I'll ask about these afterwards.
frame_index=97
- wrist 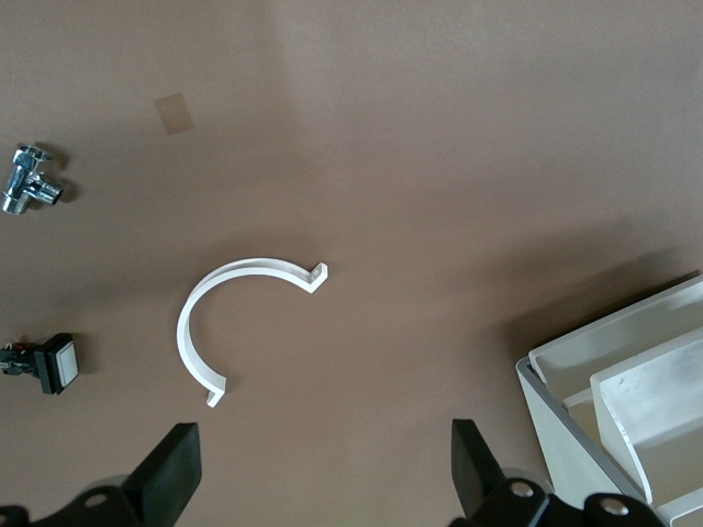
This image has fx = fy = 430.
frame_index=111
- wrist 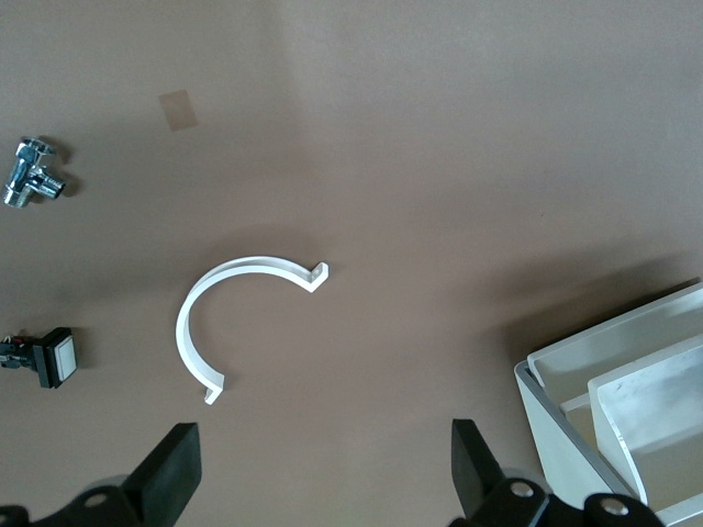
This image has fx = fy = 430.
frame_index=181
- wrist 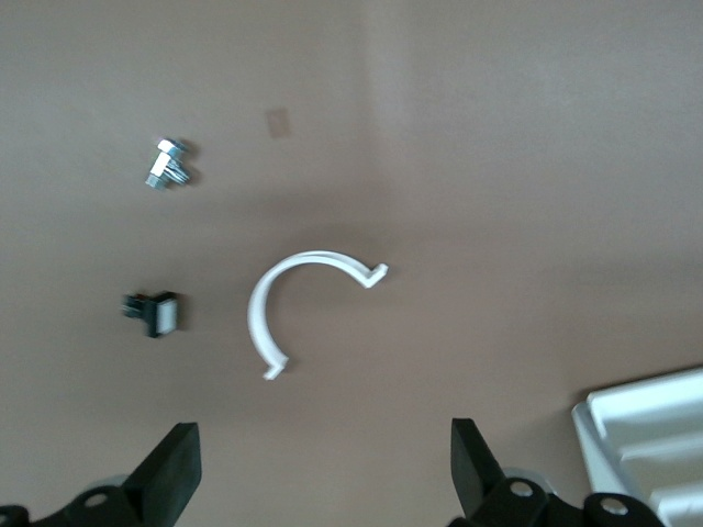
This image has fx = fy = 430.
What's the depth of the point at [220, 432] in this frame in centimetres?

56.5 centimetres

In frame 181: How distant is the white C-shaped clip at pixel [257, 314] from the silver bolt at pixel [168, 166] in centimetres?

19.0 centimetres

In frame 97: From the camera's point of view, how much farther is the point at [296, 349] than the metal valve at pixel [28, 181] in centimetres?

12.3 centimetres

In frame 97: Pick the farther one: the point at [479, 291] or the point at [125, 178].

the point at [479, 291]

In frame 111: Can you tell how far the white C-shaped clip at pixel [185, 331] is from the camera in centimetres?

42.4 centimetres

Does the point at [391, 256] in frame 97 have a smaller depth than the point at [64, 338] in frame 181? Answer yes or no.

yes

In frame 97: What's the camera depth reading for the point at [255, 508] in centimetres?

55.0 centimetres

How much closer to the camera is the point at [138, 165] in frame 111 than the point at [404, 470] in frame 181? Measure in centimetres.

18.5 centimetres

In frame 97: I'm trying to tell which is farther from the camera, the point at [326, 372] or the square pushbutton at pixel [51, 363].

the point at [326, 372]

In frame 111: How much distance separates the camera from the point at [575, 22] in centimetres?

37.6 centimetres

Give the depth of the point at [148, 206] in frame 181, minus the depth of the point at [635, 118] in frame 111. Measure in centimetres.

6.4 centimetres

